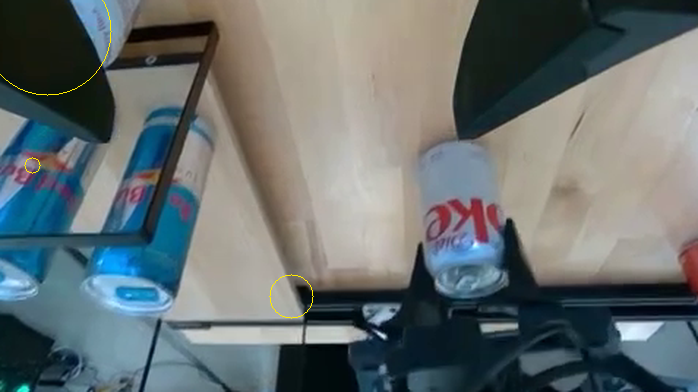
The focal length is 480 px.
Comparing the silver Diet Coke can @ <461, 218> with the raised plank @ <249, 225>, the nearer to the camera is the silver Diet Coke can.
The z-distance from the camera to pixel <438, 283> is 0.370 meters.
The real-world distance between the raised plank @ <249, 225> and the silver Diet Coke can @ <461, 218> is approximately 0.200 meters.
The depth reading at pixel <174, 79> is 0.311 meters.
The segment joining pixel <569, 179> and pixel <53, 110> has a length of 0.452 meters.
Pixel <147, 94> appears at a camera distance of 0.320 meters.
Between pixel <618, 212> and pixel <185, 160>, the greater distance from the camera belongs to pixel <618, 212>.
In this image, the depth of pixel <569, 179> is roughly 0.454 meters.
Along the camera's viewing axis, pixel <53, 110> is 0.086 meters out.
